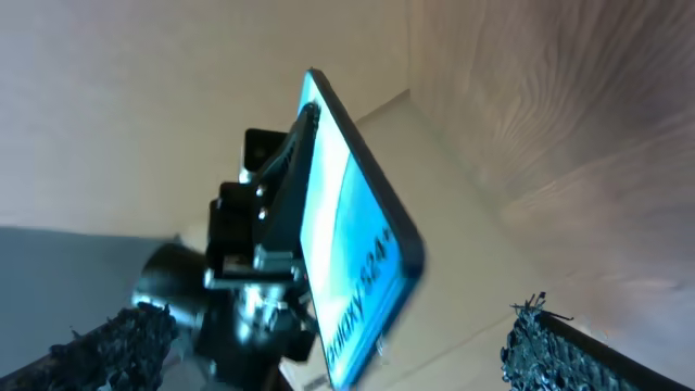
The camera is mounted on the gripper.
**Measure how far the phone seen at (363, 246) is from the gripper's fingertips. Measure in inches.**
About 1.1 inches

